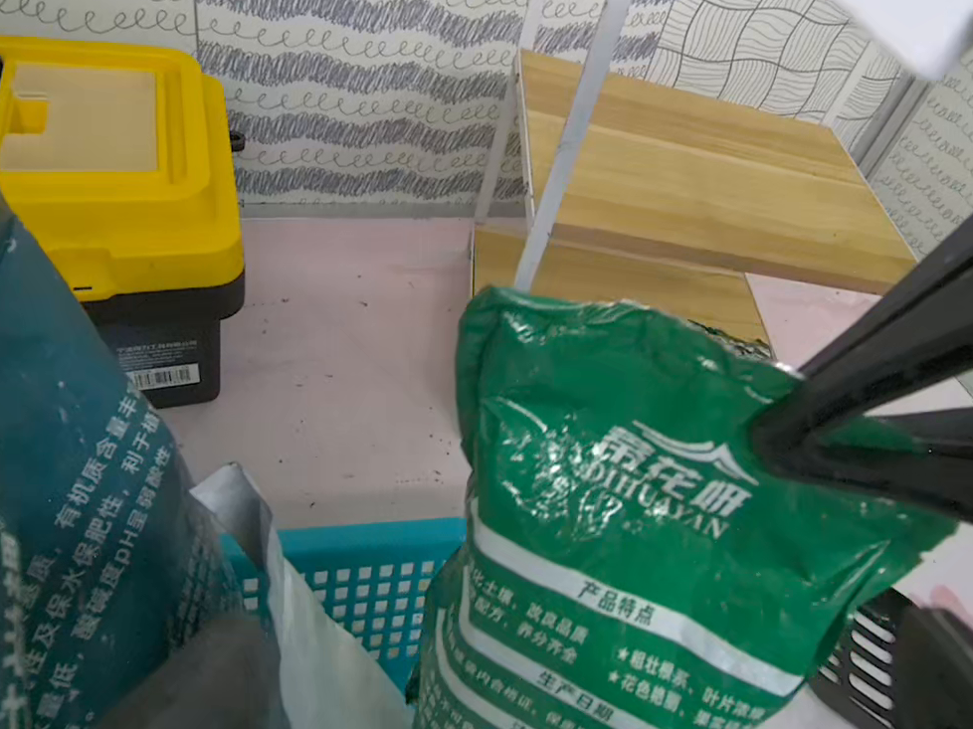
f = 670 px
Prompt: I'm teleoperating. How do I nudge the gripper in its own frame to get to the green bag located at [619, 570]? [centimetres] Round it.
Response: Shift 1 cm right, 6 cm down and 7 cm forward.

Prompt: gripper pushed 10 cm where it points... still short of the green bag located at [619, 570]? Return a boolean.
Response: False

